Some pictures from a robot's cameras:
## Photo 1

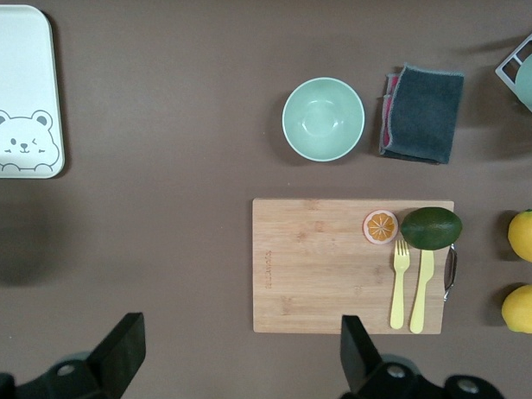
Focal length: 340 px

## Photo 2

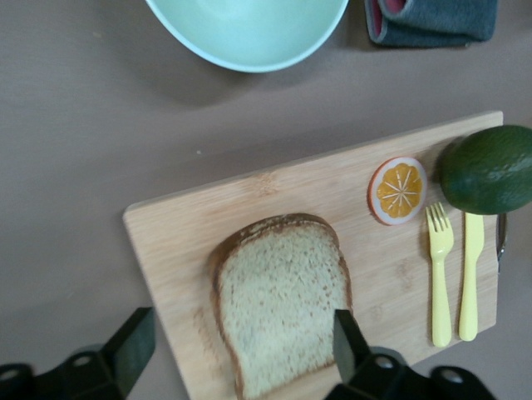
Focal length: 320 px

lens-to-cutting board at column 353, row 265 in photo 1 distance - 563 millimetres.
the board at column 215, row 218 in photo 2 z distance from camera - 233 millimetres.
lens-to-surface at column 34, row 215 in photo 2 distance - 208 millimetres.
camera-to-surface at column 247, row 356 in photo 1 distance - 610 millimetres.
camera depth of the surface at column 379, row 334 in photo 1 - 591 millimetres.
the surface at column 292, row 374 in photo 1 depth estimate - 612 millimetres.
